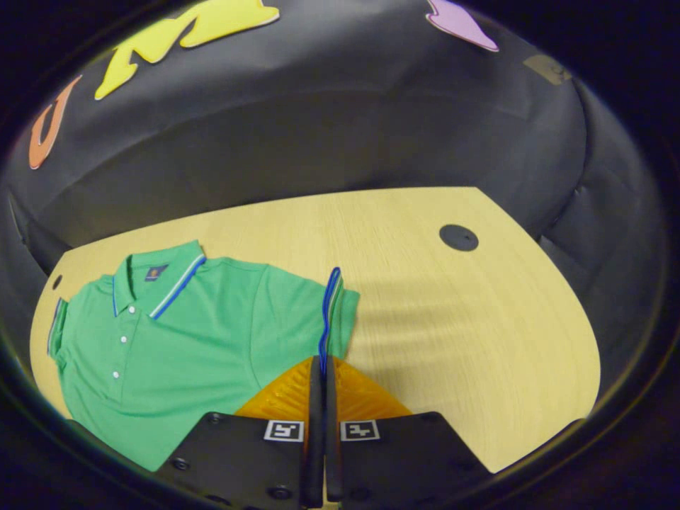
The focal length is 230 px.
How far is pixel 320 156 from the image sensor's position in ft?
1.012

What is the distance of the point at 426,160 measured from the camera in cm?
33.4

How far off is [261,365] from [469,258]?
0.253 meters

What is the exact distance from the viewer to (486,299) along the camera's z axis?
193 mm

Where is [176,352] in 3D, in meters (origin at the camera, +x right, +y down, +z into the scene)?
(-0.149, 0.101, 0.149)

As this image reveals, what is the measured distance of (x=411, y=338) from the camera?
6.68 inches

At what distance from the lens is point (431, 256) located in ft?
0.800

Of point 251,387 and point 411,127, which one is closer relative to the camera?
point 251,387

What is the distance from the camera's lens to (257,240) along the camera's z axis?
279 millimetres

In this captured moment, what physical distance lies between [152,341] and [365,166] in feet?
1.283

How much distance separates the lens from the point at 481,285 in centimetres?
20.8

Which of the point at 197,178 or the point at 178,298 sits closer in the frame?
the point at 178,298

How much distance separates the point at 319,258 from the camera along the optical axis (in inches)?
9.75

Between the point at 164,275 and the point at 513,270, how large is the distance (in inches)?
17.17

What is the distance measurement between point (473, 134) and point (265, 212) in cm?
38.6

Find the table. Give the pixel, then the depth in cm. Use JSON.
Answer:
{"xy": [435, 312], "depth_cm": 18.8}

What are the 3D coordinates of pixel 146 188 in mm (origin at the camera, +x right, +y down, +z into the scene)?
(-332, -136, 270)
